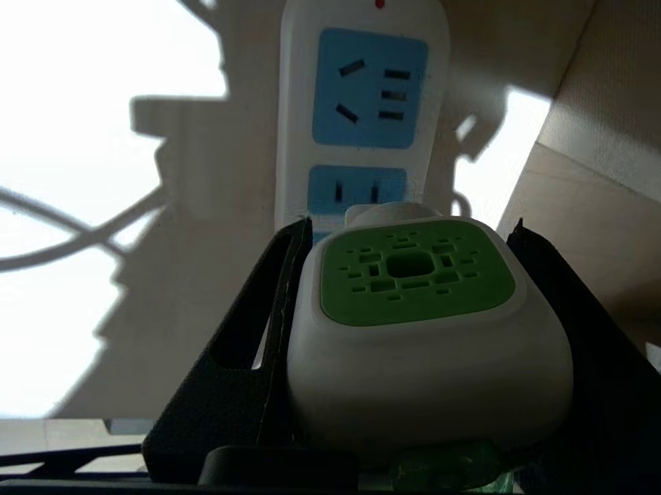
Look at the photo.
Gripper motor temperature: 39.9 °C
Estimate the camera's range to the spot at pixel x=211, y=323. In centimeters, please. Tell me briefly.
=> I'd say 20.3 centimetres.
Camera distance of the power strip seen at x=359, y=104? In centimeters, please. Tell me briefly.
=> 14.2 centimetres or so.
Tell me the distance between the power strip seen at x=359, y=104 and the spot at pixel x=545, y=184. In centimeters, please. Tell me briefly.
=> It's about 96.0 centimetres.
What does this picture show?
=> It shows a black gripper holding a white device with a green top next to a white and blue power strip on a sunlit surface.
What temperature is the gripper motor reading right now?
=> The gripper motor is reading 39.9 °C.
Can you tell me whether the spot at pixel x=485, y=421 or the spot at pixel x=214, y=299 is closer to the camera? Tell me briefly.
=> The spot at pixel x=485, y=421 is closer to the camera.
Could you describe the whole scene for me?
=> A black gripper holds a white, rounded device with a green top panel. Just beyond it, a white power strip with blue socket panels lies on a pale surface. Bright light and strong shadows, including the shadows of cables, cross the left side.
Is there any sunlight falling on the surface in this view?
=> Yes, bright patches of light fall across the surface.
